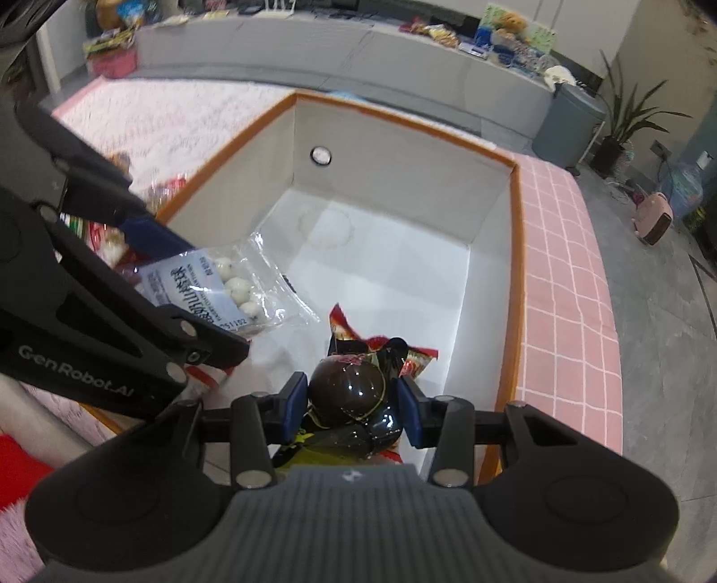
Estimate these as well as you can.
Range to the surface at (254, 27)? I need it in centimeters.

The camera is 122.6cm from the surface at (254, 27).

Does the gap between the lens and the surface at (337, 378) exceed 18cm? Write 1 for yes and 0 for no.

0

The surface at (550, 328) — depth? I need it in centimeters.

Close to 30.2cm.

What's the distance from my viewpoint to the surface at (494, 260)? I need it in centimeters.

Somewhere near 24.3cm.

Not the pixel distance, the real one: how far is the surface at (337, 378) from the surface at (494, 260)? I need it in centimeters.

Estimated: 17.3cm.

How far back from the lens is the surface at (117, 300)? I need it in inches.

The depth is 3.1in.

